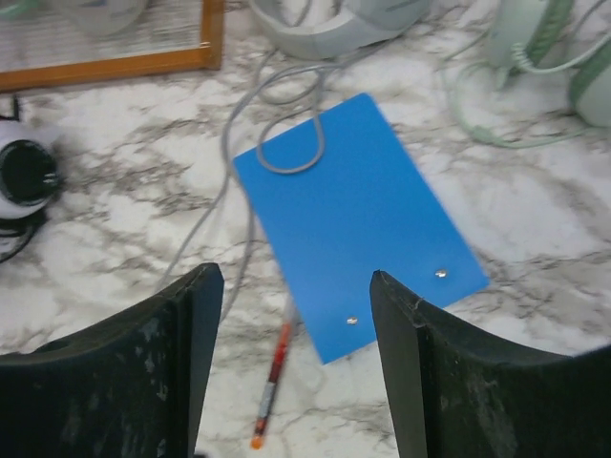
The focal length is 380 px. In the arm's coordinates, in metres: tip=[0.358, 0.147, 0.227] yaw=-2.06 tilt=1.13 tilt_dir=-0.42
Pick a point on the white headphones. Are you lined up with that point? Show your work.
White headphones: pixel (364, 23)
Where the gripper would land if lowered vertically: (335, 308)
Error right in the image ~ 0.038 m
Error up in the image ~ 0.262 m
Image right, in the arm's axes = (cos(yaw), sin(yaw)) = (cos(-2.06), sin(-2.06)) = (-0.470, -0.883)
Image up, in the arm's axes = (-sin(yaw), cos(yaw)) = (0.883, -0.470)
Move = error right * image right + error up * image up = 0.038 * (-0.470, -0.883) + 0.262 * (0.883, -0.470) = (0.213, -0.157) m
New position = tip + move = (0.358, 0.147) + (0.213, -0.157) = (0.571, -0.010) m
Distance to move = sqrt(0.213**2 + (-0.157)**2) = 0.265 m
Lined up (within 0.02 m)? 0.265 >= 0.02, so no
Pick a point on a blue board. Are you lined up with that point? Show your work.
Blue board: pixel (361, 214)
Where the gripper would land if lowered vertically: (335, 308)
Error right in the image ~ 0.026 m
Error up in the image ~ 0.087 m
Image right, in the arm's axes = (cos(yaw), sin(yaw)) = (cos(-2.06), sin(-2.06)) = (-0.470, -0.883)
Image up, in the arm's axes = (-sin(yaw), cos(yaw)) = (0.883, -0.470)
Move = error right * image right + error up * image up = 0.026 * (-0.470, -0.883) + 0.087 * (0.883, -0.470) = (0.065, -0.064) m
New position = tip + move = (0.358, 0.147) + (0.065, -0.064) = (0.423, 0.083) m
Distance to move = sqrt(0.065**2 + (-0.064)**2) = 0.091 m
Lined up (within 0.02 m)? 0.091 >= 0.02, so no
